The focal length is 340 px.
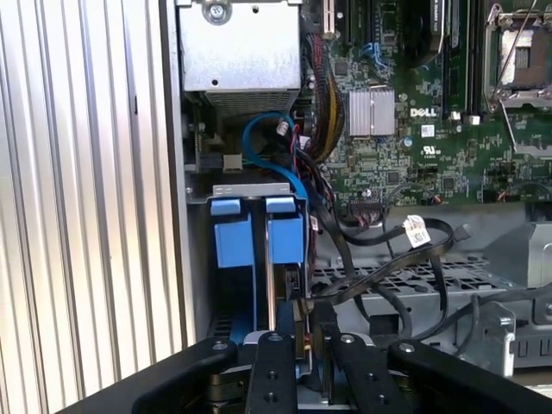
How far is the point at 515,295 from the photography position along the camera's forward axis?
0.238 m

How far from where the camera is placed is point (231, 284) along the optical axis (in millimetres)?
330

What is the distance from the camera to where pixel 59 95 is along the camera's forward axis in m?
0.330

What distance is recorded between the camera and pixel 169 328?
0.367m

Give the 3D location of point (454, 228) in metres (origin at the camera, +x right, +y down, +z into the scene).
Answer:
(0.188, 0.018, 0.360)

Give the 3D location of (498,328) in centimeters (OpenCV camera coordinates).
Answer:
(14.4, 7.6, 21.9)

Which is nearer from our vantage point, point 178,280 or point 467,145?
point 178,280

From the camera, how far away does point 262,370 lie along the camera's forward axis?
0.307 feet

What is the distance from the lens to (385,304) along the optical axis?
0.270 metres

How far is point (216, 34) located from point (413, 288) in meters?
0.241

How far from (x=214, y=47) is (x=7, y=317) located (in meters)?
0.363

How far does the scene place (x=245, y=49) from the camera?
17.8 cm

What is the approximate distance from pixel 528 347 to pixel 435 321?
0.083m

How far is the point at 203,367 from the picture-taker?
3.90 inches

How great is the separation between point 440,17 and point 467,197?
0.176 metres

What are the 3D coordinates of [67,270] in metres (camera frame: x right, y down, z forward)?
(-0.217, 0.062, 0.351)

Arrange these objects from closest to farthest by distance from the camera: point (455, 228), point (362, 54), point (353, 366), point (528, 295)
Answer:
point (353, 366)
point (528, 295)
point (362, 54)
point (455, 228)

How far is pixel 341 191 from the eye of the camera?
0.336 meters

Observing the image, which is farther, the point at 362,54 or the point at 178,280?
the point at 362,54

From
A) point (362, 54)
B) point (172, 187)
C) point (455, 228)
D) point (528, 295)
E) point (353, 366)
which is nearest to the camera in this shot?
point (353, 366)

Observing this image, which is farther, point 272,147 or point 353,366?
point 272,147

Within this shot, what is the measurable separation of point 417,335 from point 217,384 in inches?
8.30

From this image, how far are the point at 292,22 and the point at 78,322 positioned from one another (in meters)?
0.358
